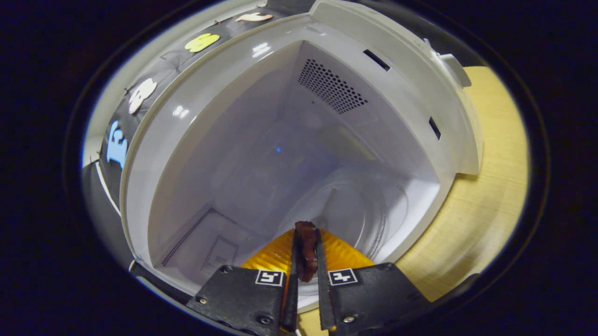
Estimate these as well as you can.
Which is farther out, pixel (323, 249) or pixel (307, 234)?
Pixel (307, 234) sits farther back.
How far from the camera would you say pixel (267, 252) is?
87 mm, roughly.
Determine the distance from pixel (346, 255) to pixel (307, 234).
roughly 43 mm
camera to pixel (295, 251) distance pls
91 mm or so.
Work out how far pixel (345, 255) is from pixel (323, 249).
Roughly 17 mm.
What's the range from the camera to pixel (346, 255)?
82 mm from the camera.
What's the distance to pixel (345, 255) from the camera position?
I'd estimate 84 mm.
